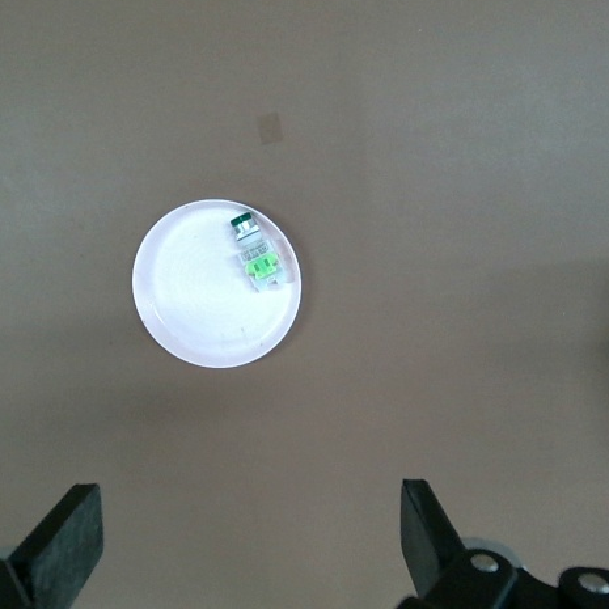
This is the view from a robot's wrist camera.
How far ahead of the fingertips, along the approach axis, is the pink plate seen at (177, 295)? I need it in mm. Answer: Roughly 408mm ahead of the tips.
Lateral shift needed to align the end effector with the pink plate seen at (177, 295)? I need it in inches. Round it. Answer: Something like 4in to the left.
